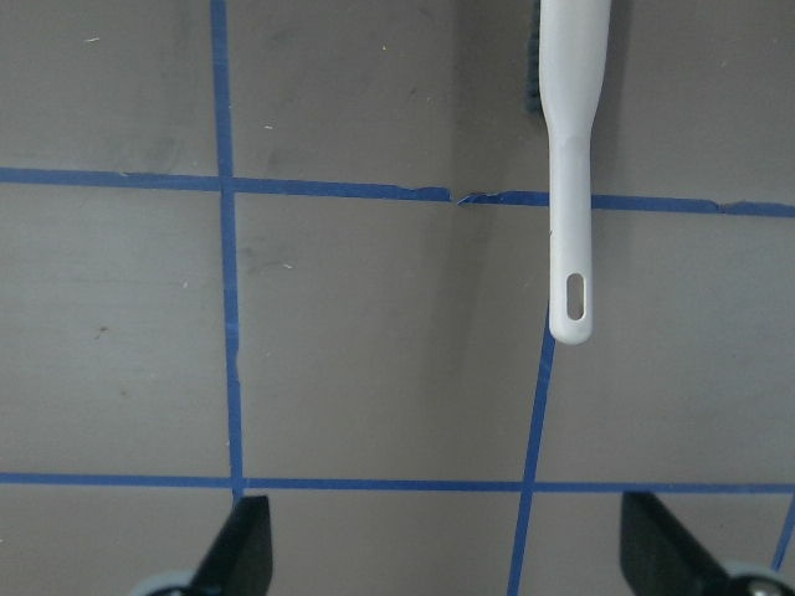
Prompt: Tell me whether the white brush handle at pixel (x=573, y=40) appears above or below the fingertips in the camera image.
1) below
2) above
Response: 2

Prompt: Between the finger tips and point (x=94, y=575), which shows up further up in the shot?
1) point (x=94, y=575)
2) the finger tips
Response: 2

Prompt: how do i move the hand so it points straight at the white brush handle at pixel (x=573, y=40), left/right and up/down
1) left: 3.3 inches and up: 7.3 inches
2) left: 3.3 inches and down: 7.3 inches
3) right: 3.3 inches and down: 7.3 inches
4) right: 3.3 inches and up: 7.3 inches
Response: 4

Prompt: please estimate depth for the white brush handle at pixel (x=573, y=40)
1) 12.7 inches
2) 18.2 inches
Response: 1

